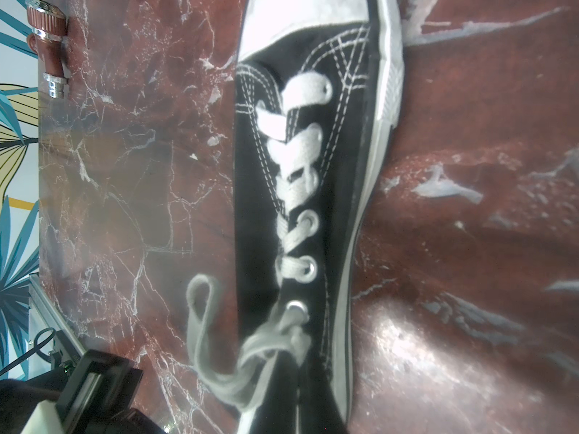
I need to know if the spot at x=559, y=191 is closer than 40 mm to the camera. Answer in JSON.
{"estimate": false}

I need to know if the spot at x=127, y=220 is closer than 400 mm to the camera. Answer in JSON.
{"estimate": true}

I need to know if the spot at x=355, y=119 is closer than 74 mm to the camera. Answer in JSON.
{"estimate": false}

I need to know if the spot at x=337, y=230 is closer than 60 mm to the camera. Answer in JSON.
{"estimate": false}

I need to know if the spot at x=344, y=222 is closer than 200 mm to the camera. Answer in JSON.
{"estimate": true}

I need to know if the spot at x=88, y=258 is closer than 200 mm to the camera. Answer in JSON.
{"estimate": false}

